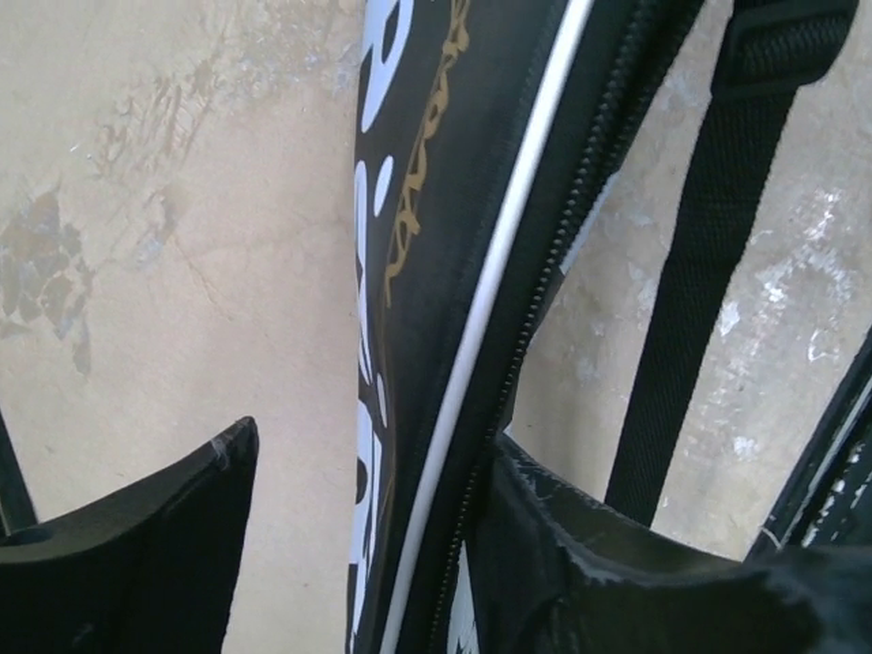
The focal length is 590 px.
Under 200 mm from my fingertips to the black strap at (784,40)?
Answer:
Yes.
